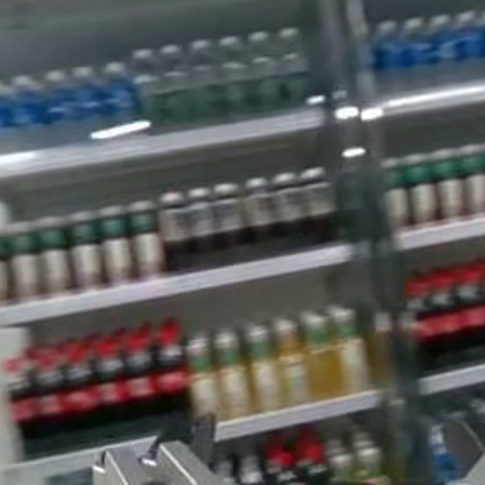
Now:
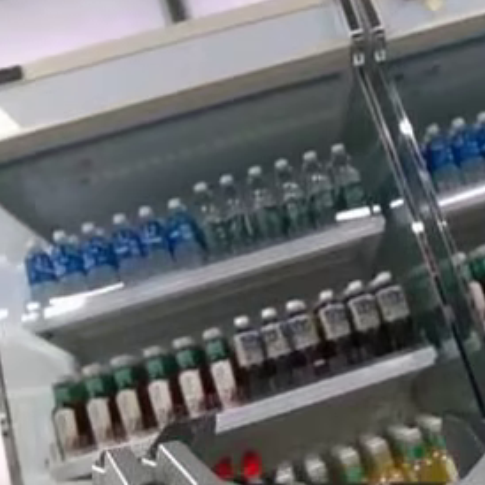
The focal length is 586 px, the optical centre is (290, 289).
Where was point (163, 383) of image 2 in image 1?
[92, 248]
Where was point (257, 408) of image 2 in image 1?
[181, 281]
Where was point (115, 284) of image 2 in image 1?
[49, 144]
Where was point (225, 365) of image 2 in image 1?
[153, 238]
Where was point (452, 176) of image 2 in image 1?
[397, 79]
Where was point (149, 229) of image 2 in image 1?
[86, 91]
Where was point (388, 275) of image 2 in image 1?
[319, 170]
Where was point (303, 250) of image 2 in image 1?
[240, 135]
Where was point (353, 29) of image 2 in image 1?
out of view
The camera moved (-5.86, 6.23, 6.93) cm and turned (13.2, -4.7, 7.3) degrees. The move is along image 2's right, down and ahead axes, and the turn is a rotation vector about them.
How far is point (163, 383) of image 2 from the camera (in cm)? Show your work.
Match in image 1: (92, 248)
Lens distortion: small
Corrected for the turn = (92, 248) rotated by (-13.2, 4.7, -7.3) degrees = (147, 405)
Shift in y = 405 − 383 = 22 px
Pixels from centre = 405 − 289 = 116 px
Depth = (focal length × move down − pixels from centre × move ahead) / shift = (586 × 6.23 − 116 × 6.93) / 22 = (3650.78 − 803.88) / 22 = 2846.9 / 22 = 129.4 cm
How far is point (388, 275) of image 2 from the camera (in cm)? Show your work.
Match in image 1: (319, 170)
Lens distortion: small
Corrected for the turn = (319, 170) rotated by (-13.2, 4.7, -7.3) degrees = (360, 300)
Shift in x = 360 − 388 = -28 px
Pixels from centre = 360 − 290 = 70 px
Depth = (focal length × move right − pixels from centre × move ahead) / shift = (586 × (-5.86) − 70 × 6.93) / (-28) = (-3433.96 − 485.1) / (-28) = -3919.06 / (-28) = 140.0 cm
